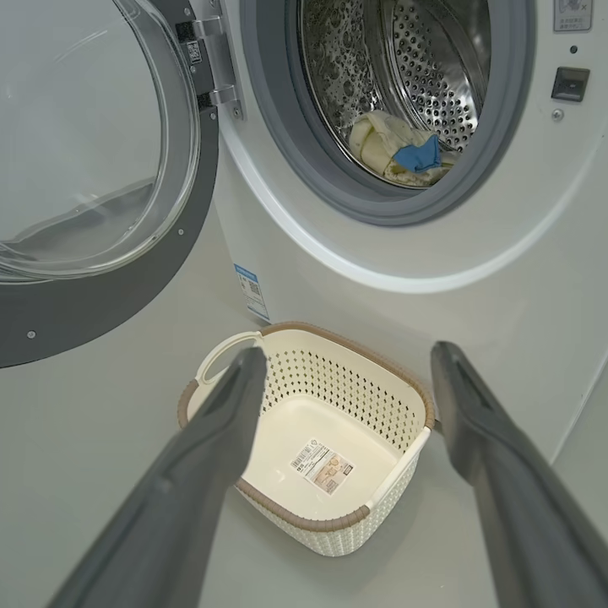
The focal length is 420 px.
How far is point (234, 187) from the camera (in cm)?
60.7
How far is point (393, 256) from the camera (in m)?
0.498
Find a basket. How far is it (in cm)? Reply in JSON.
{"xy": [344, 425], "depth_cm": 61.9}
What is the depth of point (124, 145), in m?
0.455
